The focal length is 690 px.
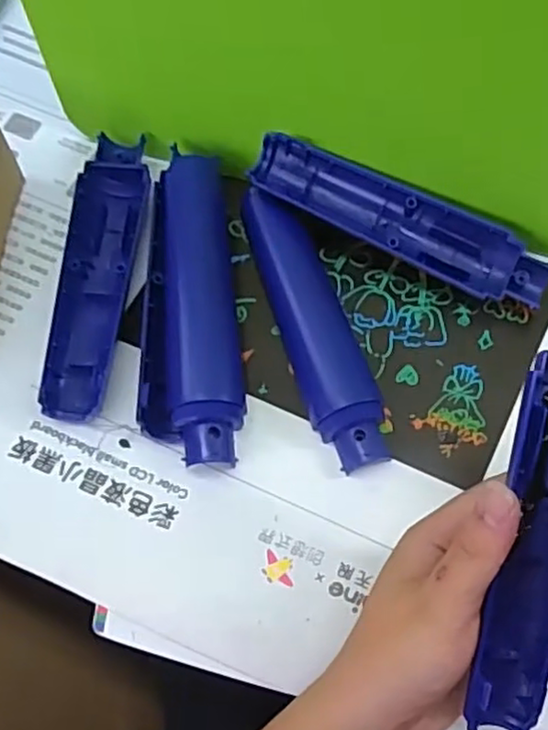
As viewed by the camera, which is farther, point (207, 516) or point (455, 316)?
point (455, 316)

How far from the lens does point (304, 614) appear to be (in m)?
0.315

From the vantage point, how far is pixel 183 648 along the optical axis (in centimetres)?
31.9

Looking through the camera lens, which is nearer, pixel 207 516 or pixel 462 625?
pixel 462 625

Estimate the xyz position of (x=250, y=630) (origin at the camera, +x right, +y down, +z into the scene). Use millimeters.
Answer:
(-11, 127, 316)

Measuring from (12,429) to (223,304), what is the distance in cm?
12.5

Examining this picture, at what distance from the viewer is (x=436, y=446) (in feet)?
1.139

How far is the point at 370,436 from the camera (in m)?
0.343

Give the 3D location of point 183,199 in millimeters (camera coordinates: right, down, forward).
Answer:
(-46, -85, 396)

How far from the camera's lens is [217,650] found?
1.033ft

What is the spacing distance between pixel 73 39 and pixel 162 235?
0.103 m

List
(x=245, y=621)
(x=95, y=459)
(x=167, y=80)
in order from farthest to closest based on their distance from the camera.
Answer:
(x=167, y=80)
(x=95, y=459)
(x=245, y=621)

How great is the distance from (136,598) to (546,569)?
0.194 meters

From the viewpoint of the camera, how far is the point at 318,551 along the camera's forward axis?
329mm

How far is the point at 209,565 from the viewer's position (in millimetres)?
331

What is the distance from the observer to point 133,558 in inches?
13.27

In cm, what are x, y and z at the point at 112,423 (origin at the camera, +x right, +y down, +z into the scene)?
(-8.1, 3.2, 36.7)

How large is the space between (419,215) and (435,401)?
104 mm

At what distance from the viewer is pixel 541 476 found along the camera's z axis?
0.869ft

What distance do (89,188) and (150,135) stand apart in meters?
0.047

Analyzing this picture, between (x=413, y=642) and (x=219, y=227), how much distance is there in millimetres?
245

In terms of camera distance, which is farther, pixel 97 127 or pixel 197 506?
pixel 97 127

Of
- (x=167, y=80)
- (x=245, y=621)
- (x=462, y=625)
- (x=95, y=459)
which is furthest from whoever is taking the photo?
(x=167, y=80)
